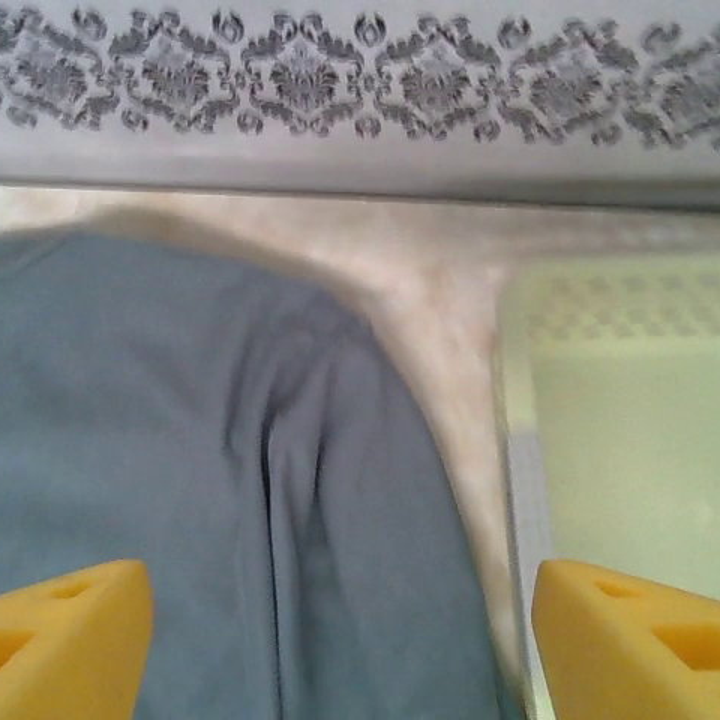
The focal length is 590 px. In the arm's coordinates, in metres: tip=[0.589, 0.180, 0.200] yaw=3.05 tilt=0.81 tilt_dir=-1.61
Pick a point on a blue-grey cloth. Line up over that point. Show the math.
Blue-grey cloth: at (180, 411)
Going straight down, the gripper lands at: (360, 589)
Offset right in the picture ≈ -0.089 m
Offset up in the picture ≈ 0.083 m
Picture right, in the arm's axes = (cos(yaw), sin(yaw)) = (cos(3.05), sin(3.05)) = (-0.996, 0.091)
Picture up, in the arm's axes = (-sin(yaw), cos(yaw)) = (-0.091, -0.996)
Move = offset right × picture right + offset up × picture up = -0.089 × (-0.996, 0.091) + 0.083 × (-0.091, -0.996) = (0.081, -0.091) m
New position = tip + move = (0.589, 0.180) + (0.081, -0.091) = (0.670, 0.089) m
Distance to move = √(0.081² + (-0.091)²) = 0.122 m
Lined up to begin with (within 0.02 m)? 0.122 ≥ 0.02, so no
